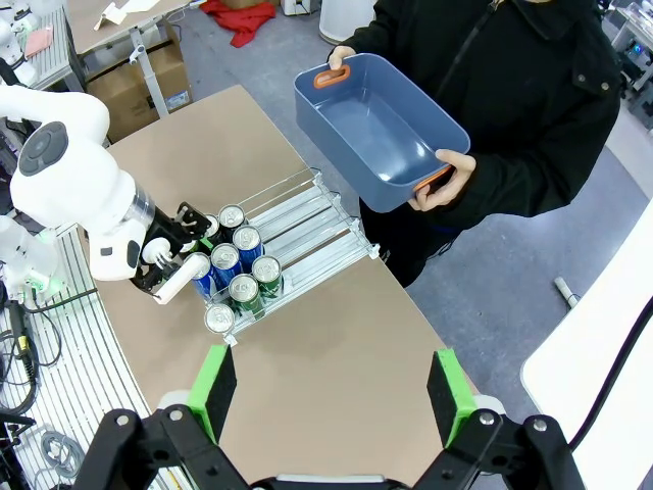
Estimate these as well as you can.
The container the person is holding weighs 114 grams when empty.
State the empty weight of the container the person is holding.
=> 114 grams
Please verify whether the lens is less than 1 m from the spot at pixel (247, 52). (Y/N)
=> N
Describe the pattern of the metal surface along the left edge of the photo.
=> Parallel lengthwise grooves
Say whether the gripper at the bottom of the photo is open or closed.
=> The gripper is open.
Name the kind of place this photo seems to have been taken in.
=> A robotics lab or workshop
